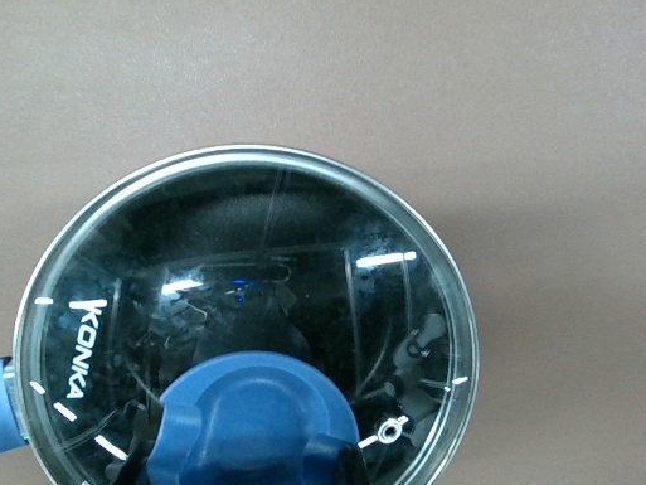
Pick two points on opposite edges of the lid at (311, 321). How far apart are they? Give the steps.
Physical size ≈ 16.8 cm
Opposite edges: (18, 317), (474, 324)
Size in the image = sqrt((474 - 18)^2 + (324 - 317)^2) = 456 px
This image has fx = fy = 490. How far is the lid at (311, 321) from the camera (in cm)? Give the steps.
Distance = focal length * physical size / size in the image = 490 * 16.8 / 456 = 18.1 cm
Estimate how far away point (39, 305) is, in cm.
17.3
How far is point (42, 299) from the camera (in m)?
0.172
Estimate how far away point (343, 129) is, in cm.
24.8
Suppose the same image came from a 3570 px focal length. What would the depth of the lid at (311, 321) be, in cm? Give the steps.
Distance = focal length * physical size / size in the image = 3570 * 16.8 / 456 = 131.5 cm
